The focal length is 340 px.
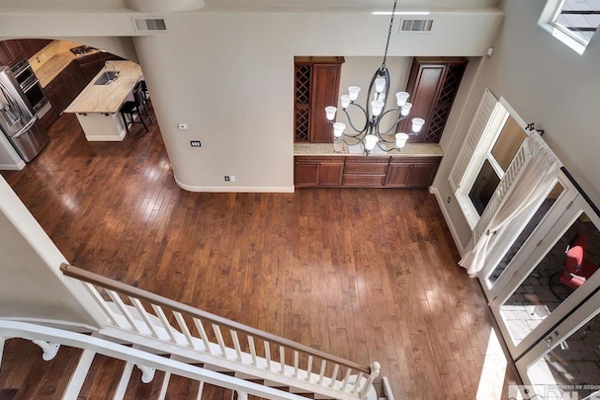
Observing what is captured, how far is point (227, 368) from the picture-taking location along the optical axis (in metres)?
2.74

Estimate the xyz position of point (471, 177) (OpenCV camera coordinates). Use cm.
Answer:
(238, -32, 478)

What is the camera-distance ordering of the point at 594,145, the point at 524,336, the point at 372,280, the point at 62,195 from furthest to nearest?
the point at 62,195 → the point at 372,280 → the point at 524,336 → the point at 594,145

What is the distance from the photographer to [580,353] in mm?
3102

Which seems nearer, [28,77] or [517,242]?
[517,242]

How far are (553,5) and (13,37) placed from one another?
5726mm

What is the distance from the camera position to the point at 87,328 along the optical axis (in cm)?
224

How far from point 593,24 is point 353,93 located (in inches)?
81.7

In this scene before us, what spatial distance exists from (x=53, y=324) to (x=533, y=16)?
4895mm

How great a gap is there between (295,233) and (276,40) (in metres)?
2.66

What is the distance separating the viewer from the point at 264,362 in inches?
119

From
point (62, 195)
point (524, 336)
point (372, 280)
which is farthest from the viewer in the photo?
point (62, 195)

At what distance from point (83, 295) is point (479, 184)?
15.4 ft

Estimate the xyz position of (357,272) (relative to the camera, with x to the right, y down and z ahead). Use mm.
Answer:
(792, 1001, 4708)

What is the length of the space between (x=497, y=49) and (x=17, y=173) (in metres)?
7.64

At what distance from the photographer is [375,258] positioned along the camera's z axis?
487 centimetres

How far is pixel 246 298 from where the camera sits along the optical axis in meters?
4.36

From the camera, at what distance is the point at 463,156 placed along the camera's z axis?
15.8ft

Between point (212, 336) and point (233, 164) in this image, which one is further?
point (233, 164)

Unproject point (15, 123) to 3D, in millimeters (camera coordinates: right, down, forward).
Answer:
(-4807, -1283, 5664)

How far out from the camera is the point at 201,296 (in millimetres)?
4355

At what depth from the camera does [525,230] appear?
12.4 feet

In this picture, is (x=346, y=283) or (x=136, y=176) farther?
(x=136, y=176)
